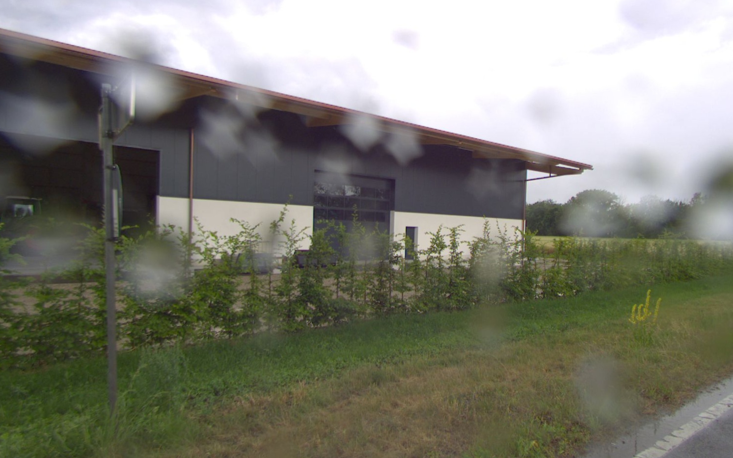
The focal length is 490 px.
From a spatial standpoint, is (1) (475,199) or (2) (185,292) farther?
(1) (475,199)

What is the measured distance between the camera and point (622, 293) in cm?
1402

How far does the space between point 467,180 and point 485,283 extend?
982 inches

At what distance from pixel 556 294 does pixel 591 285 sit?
2.26m

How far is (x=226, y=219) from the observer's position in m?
24.1

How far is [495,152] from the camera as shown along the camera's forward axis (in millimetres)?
33759

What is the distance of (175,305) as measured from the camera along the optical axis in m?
6.56

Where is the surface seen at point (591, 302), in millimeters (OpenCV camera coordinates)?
(5842, 1833, 12324)

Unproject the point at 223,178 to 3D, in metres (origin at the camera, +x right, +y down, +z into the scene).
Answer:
(-6.90, -2.32, 23.97)

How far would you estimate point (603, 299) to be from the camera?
42.5 ft

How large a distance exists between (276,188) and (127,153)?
73.3 feet

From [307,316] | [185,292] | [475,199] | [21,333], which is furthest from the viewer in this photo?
[475,199]

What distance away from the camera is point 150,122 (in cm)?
2197

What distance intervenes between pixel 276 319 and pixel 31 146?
3881 centimetres

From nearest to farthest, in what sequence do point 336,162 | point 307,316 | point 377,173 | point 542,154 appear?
1. point 307,316
2. point 336,162
3. point 377,173
4. point 542,154

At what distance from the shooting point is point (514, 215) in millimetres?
38722

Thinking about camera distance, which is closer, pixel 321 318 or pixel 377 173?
pixel 321 318

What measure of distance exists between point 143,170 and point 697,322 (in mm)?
42643

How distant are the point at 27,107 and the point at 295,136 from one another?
11.5 m

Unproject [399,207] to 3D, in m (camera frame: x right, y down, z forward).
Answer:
(2.16, -1.33, 31.05)

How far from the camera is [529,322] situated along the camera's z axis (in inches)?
383

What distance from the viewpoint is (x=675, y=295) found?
1451 centimetres

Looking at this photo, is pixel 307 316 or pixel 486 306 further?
pixel 486 306
